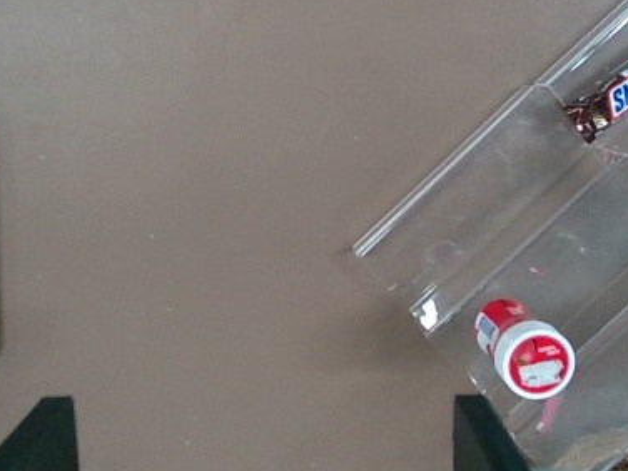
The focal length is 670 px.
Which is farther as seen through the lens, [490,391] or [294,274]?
[294,274]

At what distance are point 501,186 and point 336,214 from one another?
155 mm

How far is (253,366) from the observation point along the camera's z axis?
643 millimetres

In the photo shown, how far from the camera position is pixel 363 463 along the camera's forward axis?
0.66 m

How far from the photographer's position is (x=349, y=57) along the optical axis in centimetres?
59.2

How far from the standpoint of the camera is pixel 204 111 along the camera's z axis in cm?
59.9

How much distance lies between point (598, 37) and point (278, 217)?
0.33 meters

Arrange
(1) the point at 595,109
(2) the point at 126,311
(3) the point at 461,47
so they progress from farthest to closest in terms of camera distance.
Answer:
(2) the point at 126,311, (3) the point at 461,47, (1) the point at 595,109

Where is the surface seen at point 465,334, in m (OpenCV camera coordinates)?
(0.138, 0.090, 0.617)

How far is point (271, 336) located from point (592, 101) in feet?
1.16

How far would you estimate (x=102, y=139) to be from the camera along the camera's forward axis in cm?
60.3

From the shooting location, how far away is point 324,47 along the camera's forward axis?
59.0cm

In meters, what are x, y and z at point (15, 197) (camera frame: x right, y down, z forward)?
(-0.275, -0.035, 0.612)

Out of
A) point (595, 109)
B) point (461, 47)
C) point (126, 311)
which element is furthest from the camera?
point (126, 311)

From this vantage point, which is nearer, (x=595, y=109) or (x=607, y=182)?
(x=595, y=109)

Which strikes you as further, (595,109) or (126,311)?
(126,311)

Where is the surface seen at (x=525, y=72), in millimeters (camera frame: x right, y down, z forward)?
(193, -149, 596)

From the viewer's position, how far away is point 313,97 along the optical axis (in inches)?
23.53

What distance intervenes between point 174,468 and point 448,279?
0.32 meters

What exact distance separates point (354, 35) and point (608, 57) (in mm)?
229

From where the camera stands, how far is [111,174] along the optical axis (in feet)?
2.00

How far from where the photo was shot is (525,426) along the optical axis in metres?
0.59

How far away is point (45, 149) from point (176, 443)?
1.000 feet
